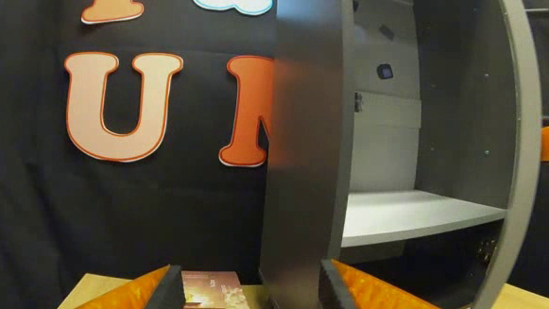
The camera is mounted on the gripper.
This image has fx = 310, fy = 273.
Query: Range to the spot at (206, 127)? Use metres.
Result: 0.680
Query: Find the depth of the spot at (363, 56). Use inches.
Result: 24.2
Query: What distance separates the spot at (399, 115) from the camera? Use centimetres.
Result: 63.5
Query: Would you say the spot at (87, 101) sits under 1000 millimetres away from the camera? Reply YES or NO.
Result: YES.
